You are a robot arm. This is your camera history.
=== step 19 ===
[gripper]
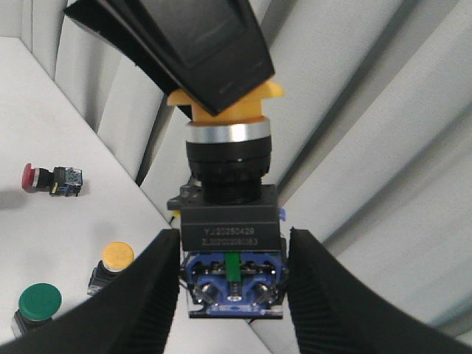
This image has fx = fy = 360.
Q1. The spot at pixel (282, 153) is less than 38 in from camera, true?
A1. yes

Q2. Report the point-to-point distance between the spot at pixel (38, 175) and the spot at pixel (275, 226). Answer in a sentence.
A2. The distance from the spot at pixel (38, 175) to the spot at pixel (275, 226) is 20.0 in.

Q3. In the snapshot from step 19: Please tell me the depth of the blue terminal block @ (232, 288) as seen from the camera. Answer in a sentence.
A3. The scene depth at the blue terminal block @ (232, 288) is 4.6 in.

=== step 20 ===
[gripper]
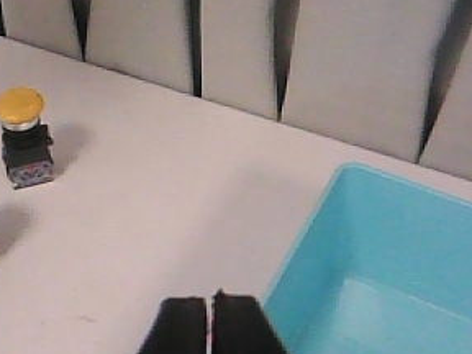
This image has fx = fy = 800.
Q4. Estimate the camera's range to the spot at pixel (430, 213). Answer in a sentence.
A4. Along the camera's viewing axis, the spot at pixel (430, 213) is 21.1 in out.

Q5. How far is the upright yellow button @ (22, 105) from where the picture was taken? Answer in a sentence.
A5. The estimated depth of the upright yellow button @ (22, 105) from the camera is 23.7 in.

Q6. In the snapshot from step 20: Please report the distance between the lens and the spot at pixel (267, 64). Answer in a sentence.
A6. The distance from the camera to the spot at pixel (267, 64) comes out to 26.6 in.

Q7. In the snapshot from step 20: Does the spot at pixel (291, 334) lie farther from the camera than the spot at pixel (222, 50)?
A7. no

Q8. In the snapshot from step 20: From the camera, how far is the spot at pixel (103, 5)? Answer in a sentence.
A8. The spot at pixel (103, 5) has a depth from the camera of 27.8 in.

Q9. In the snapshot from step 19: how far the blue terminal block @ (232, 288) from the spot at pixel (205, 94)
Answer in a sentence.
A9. The segment joining the blue terminal block @ (232, 288) and the spot at pixel (205, 94) has a length of 2.4 in.

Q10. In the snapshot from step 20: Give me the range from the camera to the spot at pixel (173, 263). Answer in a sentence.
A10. The camera sees the spot at pixel (173, 263) at a depth of 23.7 in.

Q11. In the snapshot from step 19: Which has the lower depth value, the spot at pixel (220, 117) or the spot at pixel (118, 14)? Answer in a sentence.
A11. Between the spot at pixel (220, 117) and the spot at pixel (118, 14), the one closer to the camera is the spot at pixel (118, 14).

